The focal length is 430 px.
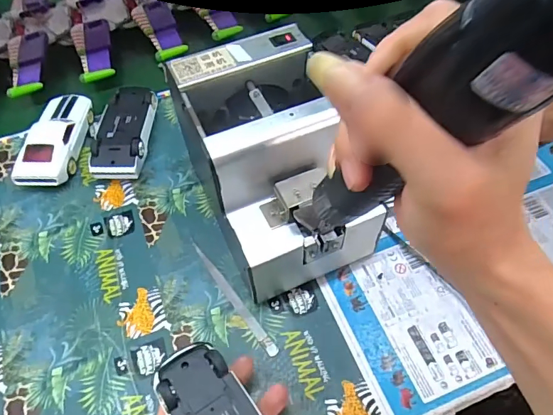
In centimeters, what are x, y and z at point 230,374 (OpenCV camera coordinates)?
(-3.4, 12.3, 31.4)

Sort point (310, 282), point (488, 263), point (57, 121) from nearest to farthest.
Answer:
point (488, 263)
point (310, 282)
point (57, 121)

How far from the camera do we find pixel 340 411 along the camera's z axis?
0.341m

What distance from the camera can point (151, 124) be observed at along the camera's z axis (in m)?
0.499

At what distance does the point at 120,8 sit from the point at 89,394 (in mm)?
524

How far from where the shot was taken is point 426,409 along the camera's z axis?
341mm

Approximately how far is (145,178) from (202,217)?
8.6cm

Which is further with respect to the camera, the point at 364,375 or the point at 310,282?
the point at 310,282

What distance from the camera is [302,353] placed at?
1.204ft

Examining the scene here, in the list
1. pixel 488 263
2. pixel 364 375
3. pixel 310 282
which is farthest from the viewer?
pixel 310 282

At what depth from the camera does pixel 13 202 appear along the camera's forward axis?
464 mm

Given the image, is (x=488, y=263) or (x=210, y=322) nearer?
(x=488, y=263)

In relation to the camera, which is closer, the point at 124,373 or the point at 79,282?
the point at 124,373

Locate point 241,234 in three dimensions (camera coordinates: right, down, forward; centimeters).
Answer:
(-2.8, 2.2, 34.0)

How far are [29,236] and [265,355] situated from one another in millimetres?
274

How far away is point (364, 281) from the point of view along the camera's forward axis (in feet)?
1.320

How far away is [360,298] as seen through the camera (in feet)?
1.287

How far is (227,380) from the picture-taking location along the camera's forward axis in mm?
311

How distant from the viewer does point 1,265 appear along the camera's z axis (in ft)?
1.387

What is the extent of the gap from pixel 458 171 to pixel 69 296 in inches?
14.85

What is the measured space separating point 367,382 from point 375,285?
3.43 inches

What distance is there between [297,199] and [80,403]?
24.4cm

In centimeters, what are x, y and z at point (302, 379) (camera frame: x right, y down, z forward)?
(2.2, 14.3, 35.6)
